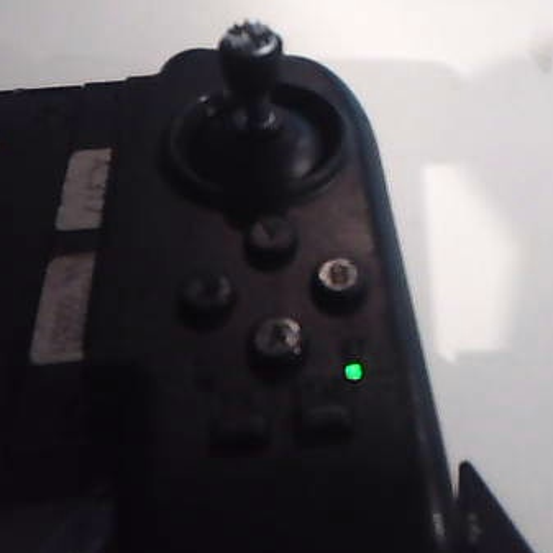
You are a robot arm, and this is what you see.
Query: How far are you from the thumbstick at (x=250, y=50)? Measure from the fingertips. Tell me briefly.
Result: About 5.7 cm from the thumbstick at (x=250, y=50).
